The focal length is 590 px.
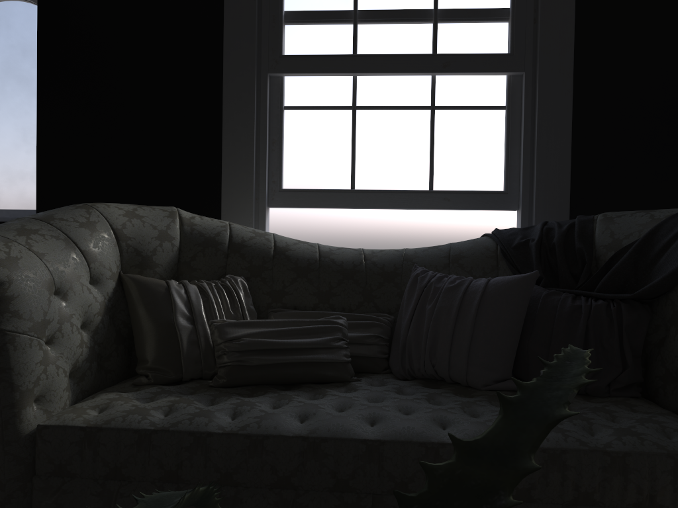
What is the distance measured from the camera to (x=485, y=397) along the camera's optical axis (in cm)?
200

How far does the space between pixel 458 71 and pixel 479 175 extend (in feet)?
1.84

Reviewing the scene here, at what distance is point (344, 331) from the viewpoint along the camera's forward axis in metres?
2.27

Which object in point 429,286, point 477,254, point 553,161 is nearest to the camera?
point 429,286

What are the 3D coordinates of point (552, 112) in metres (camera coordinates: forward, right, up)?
(3.04, 1.11, 0.80)

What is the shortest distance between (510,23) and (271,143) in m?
1.41

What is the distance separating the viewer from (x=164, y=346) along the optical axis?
2150 mm

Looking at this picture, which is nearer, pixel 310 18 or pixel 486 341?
pixel 486 341

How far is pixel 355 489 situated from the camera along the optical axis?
1643 mm

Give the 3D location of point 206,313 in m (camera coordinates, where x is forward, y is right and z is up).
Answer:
(2.29, -0.52, -0.19)

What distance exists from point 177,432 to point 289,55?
220cm

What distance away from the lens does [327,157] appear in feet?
10.6

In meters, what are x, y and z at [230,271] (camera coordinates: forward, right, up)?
(2.60, -0.48, -0.03)

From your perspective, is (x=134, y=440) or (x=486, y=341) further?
(x=486, y=341)

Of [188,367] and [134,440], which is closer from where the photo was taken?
[134,440]

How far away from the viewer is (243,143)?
3.17 meters

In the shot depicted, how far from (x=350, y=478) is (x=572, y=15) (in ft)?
8.58

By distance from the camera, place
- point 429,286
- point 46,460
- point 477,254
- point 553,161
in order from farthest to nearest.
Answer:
point 553,161, point 477,254, point 429,286, point 46,460

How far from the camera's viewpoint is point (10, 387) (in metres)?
1.70

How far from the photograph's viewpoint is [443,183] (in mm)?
3198

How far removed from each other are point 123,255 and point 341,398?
3.53ft

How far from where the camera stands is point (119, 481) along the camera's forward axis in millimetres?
1705

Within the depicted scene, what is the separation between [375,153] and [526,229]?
981 mm
